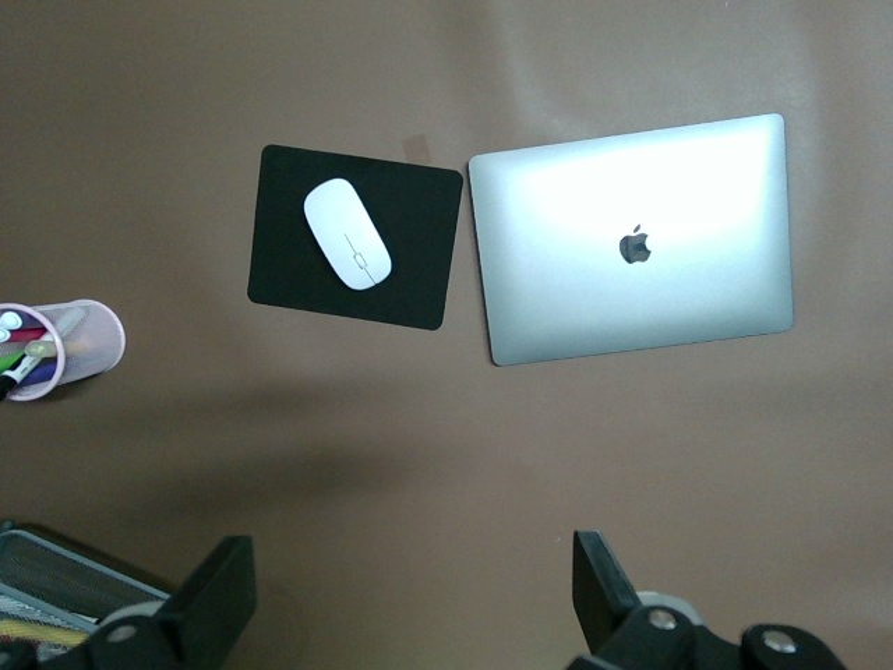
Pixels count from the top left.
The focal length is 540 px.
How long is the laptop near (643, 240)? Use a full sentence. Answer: Based on the photo, the length of the laptop near (643, 240) is estimated at 30.0 cm.
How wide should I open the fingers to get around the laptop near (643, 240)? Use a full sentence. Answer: The laptop near (643, 240) has a width of 20.8 cm.
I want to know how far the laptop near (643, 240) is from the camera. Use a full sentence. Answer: From where the picture was taken, the laptop near (643, 240) is about 53.1 cm away.
